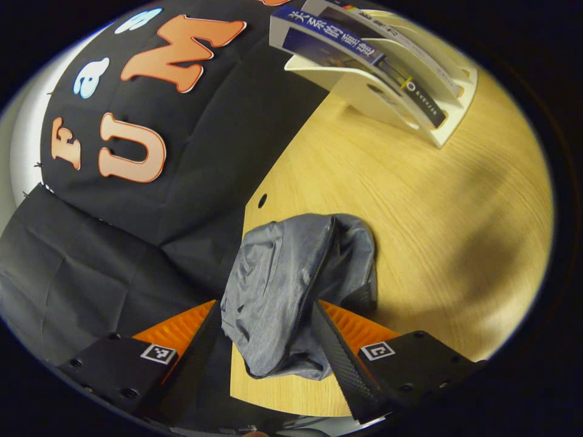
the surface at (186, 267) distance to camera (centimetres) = 85.6
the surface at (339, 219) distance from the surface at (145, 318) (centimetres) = 90.0
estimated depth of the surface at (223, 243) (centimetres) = 94.2
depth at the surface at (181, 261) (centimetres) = 85.8
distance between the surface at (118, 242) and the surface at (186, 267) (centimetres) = 41.0
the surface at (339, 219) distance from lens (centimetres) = 24.7
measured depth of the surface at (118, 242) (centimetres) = 69.3
